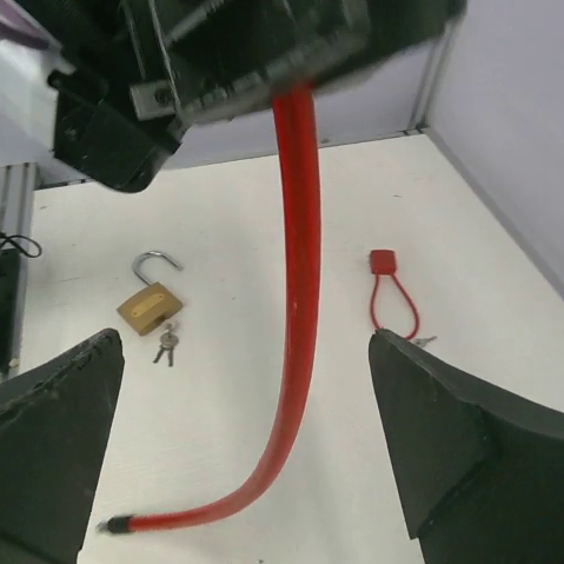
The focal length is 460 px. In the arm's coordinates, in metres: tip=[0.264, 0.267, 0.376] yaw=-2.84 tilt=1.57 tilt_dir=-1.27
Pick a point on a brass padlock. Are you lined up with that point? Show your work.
Brass padlock: pixel (152, 305)
Where the gripper would land if it went straight down: (247, 544)
Offset right in the image ≈ -0.121 m
Offset up in the image ≈ 0.265 m
Image right, in the arm's axes = (cos(yaw), sin(yaw)) = (cos(-2.84), sin(-2.84)) = (-0.955, -0.297)
Image up, in the arm's axes = (-sin(yaw), cos(yaw)) = (0.297, -0.955)
Move = offset right × image right + offset up × image up = -0.121 × (-0.955, -0.297) + 0.265 × (0.297, -0.955) = (0.194, -0.217) m
Goal = tip + move = (0.264, 0.267) + (0.194, -0.217) = (0.458, 0.050) m
Length of the move = √(0.194² + (-0.217)²) = 0.291 m
Lined up (within 0.02 m)? 0.291 ≥ 0.02, so no
